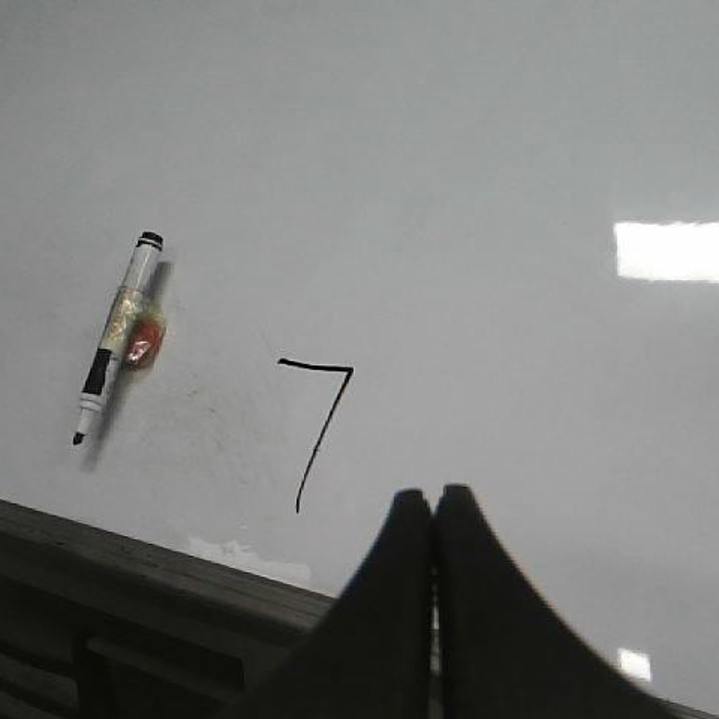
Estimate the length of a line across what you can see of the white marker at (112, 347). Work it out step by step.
Actual size ≈ 13.7 cm
Endpoints: (76, 443), (155, 234)
Size in the image = √((155 − 76)² + (443 − 234)²) = 223 px
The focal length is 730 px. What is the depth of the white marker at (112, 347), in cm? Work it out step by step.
Depth = focal length × actual size ÷ size in the image = 730 × 13.7 ÷ 223 = 44.8 cm
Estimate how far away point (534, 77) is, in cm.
43.2
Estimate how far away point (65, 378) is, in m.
0.48
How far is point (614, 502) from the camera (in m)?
0.33
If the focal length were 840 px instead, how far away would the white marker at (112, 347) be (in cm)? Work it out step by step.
Depth = focal length × actual size ÷ size in the image = 840 × 13.7 ÷ 223 = 51.6 cm
